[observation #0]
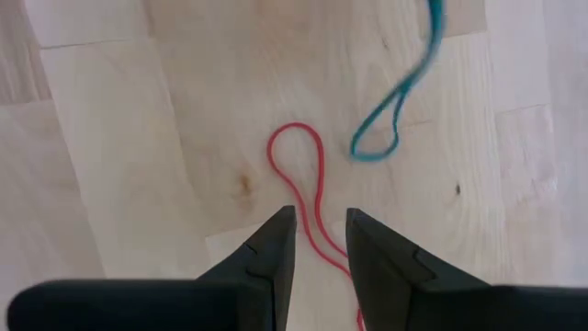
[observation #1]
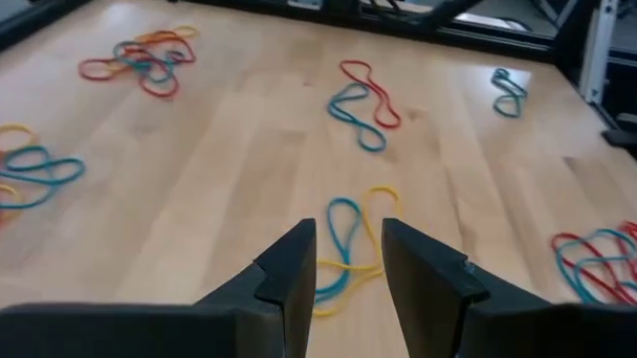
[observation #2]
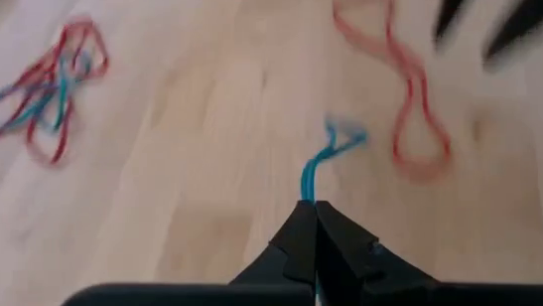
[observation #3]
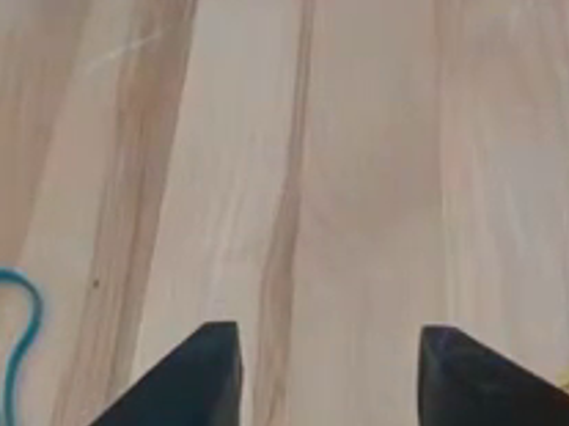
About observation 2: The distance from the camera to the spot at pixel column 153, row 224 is 18.6 cm.
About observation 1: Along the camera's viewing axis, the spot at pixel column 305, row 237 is 9.0 cm out.
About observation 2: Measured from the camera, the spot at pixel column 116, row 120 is 23.1 cm away.
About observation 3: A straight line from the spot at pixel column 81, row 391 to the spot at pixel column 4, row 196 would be 8.5 cm long.
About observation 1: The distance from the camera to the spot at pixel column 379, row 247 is 25.5 cm.
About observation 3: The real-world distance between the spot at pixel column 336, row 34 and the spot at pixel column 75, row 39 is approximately 10.6 cm.
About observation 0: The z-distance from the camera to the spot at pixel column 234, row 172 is 14.9 cm.
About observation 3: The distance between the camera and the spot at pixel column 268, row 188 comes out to 30.2 cm.
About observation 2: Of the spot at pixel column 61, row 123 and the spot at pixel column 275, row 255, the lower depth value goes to the spot at pixel column 275, row 255.
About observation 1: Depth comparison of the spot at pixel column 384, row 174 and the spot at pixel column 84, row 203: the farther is the spot at pixel column 384, row 174.
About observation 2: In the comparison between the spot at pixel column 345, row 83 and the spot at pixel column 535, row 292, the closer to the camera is the spot at pixel column 535, row 292.
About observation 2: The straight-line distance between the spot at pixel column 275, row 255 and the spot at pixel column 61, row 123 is 24.0 cm.
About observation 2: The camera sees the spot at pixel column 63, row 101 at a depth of 25.5 cm.
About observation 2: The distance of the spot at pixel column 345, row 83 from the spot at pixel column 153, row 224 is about 14.1 cm.
